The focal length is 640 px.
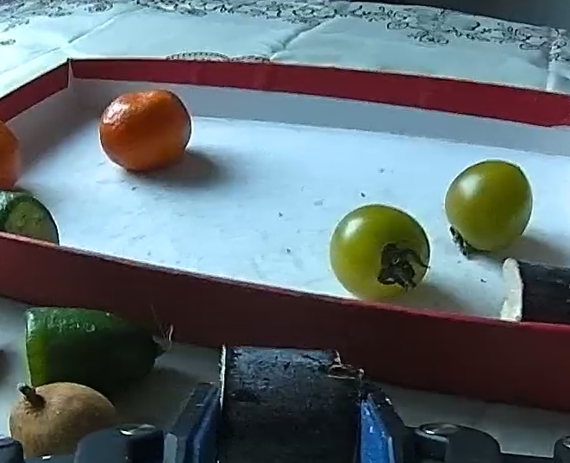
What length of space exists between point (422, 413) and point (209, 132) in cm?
22.0

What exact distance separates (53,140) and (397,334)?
0.26 m

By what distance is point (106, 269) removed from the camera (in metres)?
0.20

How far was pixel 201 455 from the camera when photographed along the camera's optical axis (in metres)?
0.10

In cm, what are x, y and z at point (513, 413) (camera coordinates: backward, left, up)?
(-18.0, -6.9, -5.4)

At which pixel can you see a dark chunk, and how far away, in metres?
[569, 291], 0.175 metres

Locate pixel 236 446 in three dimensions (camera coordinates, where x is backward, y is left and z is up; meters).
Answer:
(-0.128, 0.010, -0.044)

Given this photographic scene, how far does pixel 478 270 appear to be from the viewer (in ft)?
0.79

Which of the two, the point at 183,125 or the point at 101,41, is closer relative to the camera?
the point at 183,125

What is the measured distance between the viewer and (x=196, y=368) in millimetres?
199

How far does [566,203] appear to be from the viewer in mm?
282

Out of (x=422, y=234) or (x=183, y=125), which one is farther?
(x=183, y=125)

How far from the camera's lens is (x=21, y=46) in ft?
1.84

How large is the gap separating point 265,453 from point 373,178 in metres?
0.20

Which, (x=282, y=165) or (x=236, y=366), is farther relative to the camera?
(x=282, y=165)

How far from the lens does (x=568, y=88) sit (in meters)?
0.43

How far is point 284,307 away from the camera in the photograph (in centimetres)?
18.2

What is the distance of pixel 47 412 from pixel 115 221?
13.4cm
